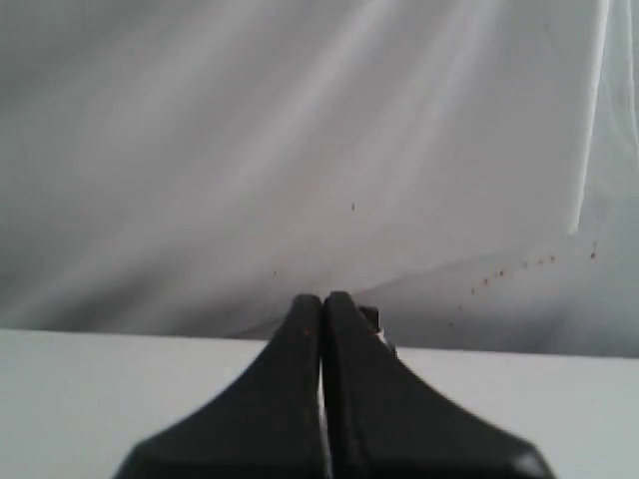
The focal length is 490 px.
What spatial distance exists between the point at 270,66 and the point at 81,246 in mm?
394

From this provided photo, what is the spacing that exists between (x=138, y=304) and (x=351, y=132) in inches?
16.91

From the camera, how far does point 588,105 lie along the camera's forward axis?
0.739 metres

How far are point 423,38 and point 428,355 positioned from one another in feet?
1.492

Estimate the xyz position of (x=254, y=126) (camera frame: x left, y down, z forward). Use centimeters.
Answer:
(9.4, -13.4, 72.3)

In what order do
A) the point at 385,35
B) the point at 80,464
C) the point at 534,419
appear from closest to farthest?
the point at 80,464 < the point at 534,419 < the point at 385,35

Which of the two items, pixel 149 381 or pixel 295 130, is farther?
pixel 295 130

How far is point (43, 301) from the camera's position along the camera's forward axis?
30.26 inches

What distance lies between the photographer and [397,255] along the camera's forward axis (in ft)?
2.594

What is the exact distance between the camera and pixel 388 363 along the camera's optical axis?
3.39 inches

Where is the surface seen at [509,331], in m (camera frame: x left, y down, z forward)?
(-0.327, 0.195, 0.843)

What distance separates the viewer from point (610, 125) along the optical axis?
749 millimetres

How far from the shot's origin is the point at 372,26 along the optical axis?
701 millimetres

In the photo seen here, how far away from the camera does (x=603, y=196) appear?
0.783 m

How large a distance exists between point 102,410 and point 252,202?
0.347m

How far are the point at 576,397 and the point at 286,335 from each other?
0.657 m

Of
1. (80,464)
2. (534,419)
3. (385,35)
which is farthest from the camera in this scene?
(385,35)

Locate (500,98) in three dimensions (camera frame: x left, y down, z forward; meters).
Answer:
(-0.270, -0.176, 0.732)

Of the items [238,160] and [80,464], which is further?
[238,160]

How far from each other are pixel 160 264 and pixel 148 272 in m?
0.023

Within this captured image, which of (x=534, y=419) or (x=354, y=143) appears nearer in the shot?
(x=534, y=419)

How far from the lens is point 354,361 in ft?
0.284

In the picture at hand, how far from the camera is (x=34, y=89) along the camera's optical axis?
69.3 cm
